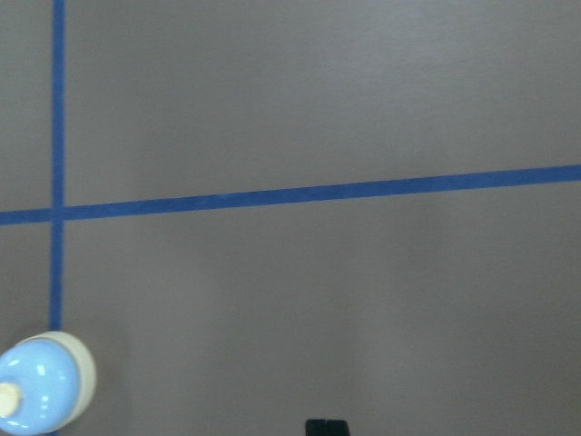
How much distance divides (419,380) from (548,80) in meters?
0.210

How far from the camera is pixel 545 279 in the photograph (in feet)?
0.860

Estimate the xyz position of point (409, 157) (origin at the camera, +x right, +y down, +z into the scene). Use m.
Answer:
(0.078, -0.039, 0.274)

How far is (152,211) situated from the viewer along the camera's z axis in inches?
11.55

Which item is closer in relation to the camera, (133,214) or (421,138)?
(421,138)

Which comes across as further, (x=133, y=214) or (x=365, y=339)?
(x=133, y=214)

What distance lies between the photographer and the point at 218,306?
0.283 meters

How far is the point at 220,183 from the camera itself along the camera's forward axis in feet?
0.947

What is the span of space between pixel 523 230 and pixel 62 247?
12.35 inches

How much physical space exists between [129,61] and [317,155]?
15.4 cm

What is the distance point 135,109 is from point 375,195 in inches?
7.08

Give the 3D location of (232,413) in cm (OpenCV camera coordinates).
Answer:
(-3.8, 13.0, 27.7)

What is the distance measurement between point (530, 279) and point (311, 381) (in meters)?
0.153

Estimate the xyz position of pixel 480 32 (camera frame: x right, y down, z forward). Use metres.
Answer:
(0.126, -0.123, 0.278)

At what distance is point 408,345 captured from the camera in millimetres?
266

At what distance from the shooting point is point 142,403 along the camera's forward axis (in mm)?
285

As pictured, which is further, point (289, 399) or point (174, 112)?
point (174, 112)

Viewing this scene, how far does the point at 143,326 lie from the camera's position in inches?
11.36

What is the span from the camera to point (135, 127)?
0.982ft

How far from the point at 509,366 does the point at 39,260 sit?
32.5cm

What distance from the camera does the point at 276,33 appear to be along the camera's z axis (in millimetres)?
291
